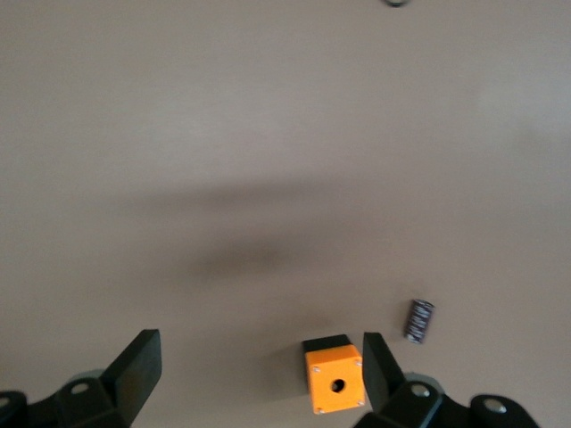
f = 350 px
[INFO] the small black cylinder at (421, 309) range from camera: 0.519 m
[INFO] lateral gap to the small black cylinder at (421, 309): 0.216 m to the right
